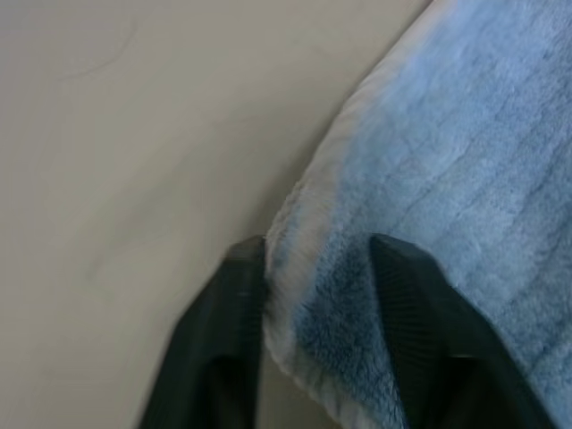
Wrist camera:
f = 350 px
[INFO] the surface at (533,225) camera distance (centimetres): 10.1
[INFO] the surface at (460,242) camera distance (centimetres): 9.9
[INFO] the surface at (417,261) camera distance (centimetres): 7.7
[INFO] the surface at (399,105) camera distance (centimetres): 11.3
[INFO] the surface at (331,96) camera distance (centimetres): 11.7
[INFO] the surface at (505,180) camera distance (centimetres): 10.5
